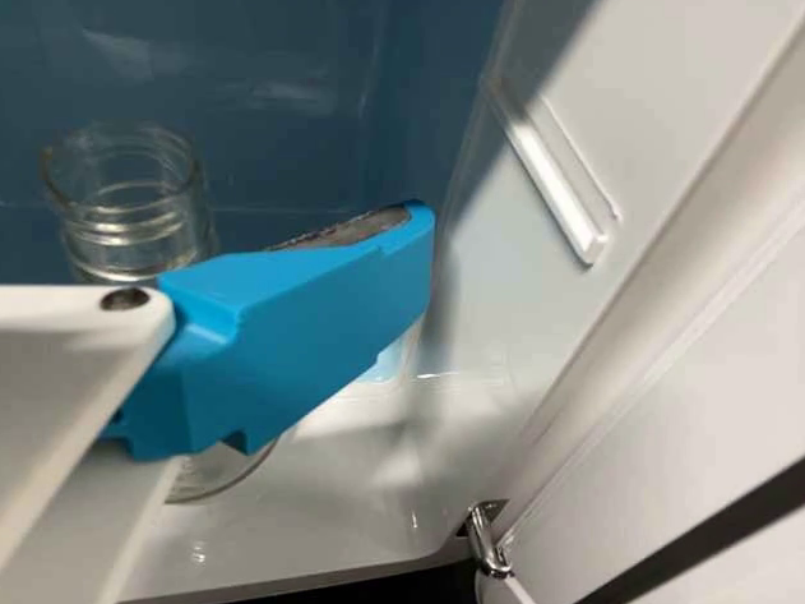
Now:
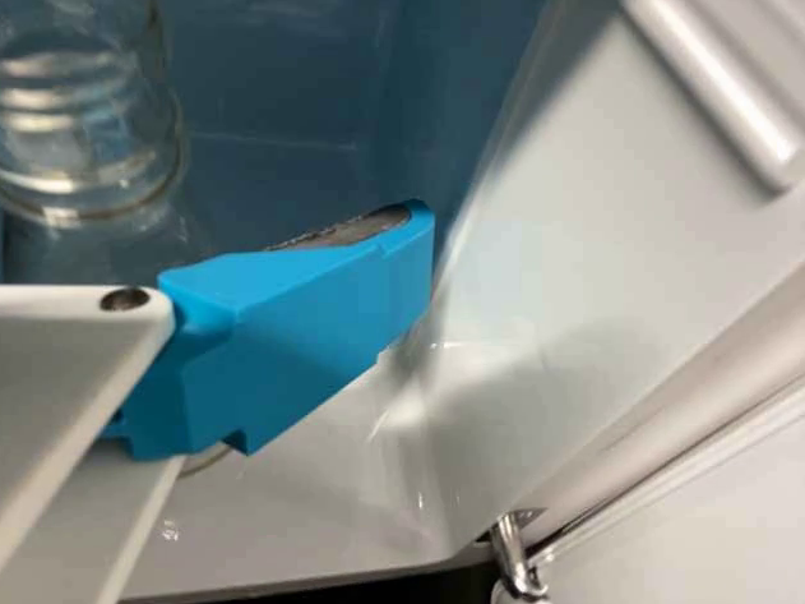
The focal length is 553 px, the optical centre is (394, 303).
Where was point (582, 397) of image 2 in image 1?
[509, 405]
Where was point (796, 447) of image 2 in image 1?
[638, 425]
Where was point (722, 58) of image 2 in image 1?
[553, 182]
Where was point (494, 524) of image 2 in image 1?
[468, 515]
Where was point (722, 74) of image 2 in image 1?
[554, 192]
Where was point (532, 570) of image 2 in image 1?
[500, 552]
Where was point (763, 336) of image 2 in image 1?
[603, 352]
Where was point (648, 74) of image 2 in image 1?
[520, 186]
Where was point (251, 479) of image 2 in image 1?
[268, 499]
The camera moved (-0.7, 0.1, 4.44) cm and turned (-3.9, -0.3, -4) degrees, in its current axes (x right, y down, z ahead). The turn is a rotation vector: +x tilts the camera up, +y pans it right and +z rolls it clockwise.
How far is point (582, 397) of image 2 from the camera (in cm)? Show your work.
In image 1: (509, 405)
Lens distortion: small
Corrected for the turn = (509, 405) rotated by (3.9, 0.3, 4) degrees = (505, 374)
Shift in x = 505 − 582 = -77 px
Pixels from centre = 505 − 394 = 111 px
Depth = (focal length × move right − pixels from centre × move ahead) ÷ shift = (553 × (-0.7) − 111 × 4.44) ÷ (-77) = (-387.1 − 492.84) ÷ (-77) = -879.94 ÷ (-77) = 11.4 cm
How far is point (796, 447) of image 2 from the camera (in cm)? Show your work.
In image 1: (638, 425)
Lens distortion: small
Corrected for the turn = (638, 425) rotated by (3.9, 0.3, 4) degrees = (630, 403)
Shift in x = 630 − 796 = -166 px
Pixels from centre = 630 − 394 = 236 px
Depth = (focal length × move right − pixels from centre × move ahead) ÷ shift = (553 × (-0.7) − 236 × 4.44) ÷ (-166) = (-387.1 − 1047.84) ÷ (-166) = -1434.94 ÷ (-166) = 8.6 cm
